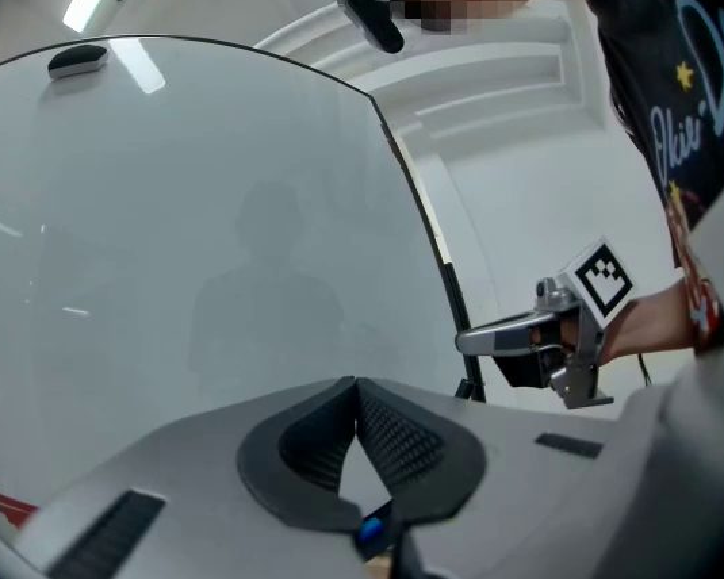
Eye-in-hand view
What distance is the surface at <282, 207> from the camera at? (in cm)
~22.6 cm.
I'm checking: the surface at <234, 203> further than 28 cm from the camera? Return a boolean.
False
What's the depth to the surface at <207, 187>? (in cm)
~17.6 cm.
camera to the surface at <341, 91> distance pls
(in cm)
~39.9 cm.
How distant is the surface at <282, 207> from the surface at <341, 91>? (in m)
~0.458 m.
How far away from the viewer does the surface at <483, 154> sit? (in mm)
~662 mm.
